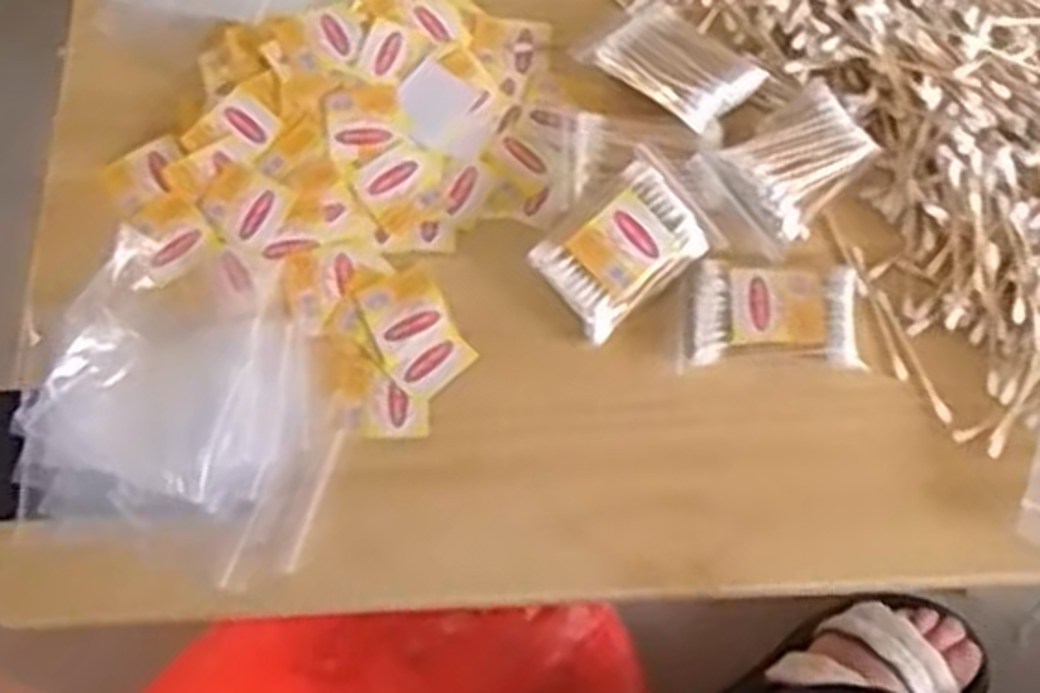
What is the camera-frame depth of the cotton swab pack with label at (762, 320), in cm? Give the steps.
Opposite edges: (684, 313), (857, 315)
Real size across the view ≈ 8.1 cm
Size in the image = √((857 - 684)² + (315 - 313)²) = 173 px
Focal length ≈ 1310 px
Depth = focal length × real size / size in the image = 1310 × 8.1 / 173 = 61.3 cm
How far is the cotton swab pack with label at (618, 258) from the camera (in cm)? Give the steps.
Opposite edges: (559, 298), (684, 190)
Real size across the view ≈ 8.0 cm
Size in the image = √((684 - 559)² + (298 - 190)²) = 165 px
Depth = focal length × real size / size in the image = 1310 × 8.0 / 165 = 63.5 cm
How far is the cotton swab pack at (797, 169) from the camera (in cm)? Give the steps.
Opposite edges: (732, 213), (863, 128)
Real size across the view ≈ 7.8 cm
Size in the image = √((863 - 732)² + (213 - 128)²) = 156 px
Depth = focal length × real size / size in the image = 1310 × 7.8 / 156 = 65.5 cm
